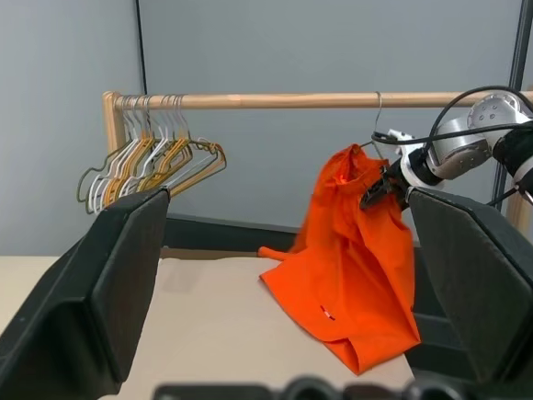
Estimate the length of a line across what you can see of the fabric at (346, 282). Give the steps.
Actual span ≈ 20.6 cm
Opposite edges: (306, 329), (401, 219)
Apparent span = sqrt((401 - 306)^2 + (329 - 219)^2) = 145 px
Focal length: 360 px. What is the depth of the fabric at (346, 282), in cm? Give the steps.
Depth = focal length * actual span / apparent span = 360 * 20.6 / 145 = 51.1 cm
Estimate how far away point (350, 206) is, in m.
0.552
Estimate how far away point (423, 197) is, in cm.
10.1
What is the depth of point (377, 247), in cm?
50.7
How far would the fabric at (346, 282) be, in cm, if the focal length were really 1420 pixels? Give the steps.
Depth = focal length * actual span / apparent span = 1420 * 20.6 / 145 = 201.7 cm
